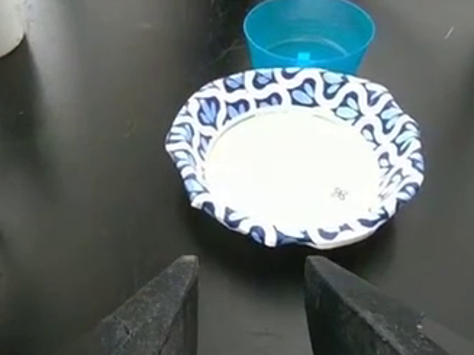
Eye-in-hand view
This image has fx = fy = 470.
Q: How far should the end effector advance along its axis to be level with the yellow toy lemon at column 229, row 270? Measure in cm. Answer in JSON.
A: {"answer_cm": null}
